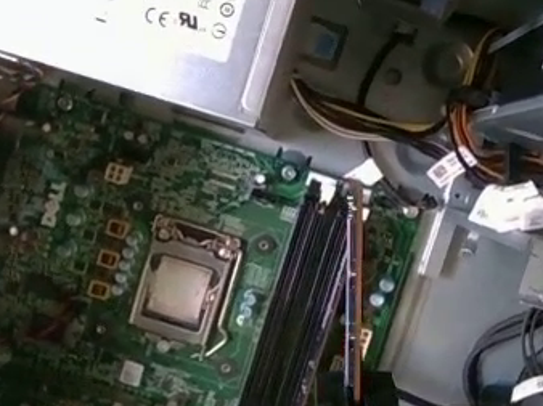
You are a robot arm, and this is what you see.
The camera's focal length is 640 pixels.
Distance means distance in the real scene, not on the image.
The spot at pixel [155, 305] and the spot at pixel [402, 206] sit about 0.15 meters from each other.
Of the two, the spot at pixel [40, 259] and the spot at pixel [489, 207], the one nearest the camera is the spot at pixel [489, 207].
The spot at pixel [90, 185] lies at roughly 0.37 meters from the camera.
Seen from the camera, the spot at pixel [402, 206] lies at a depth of 0.36 meters.
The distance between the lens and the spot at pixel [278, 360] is 0.36 meters.
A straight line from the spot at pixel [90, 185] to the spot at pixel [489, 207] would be 0.22 meters long.
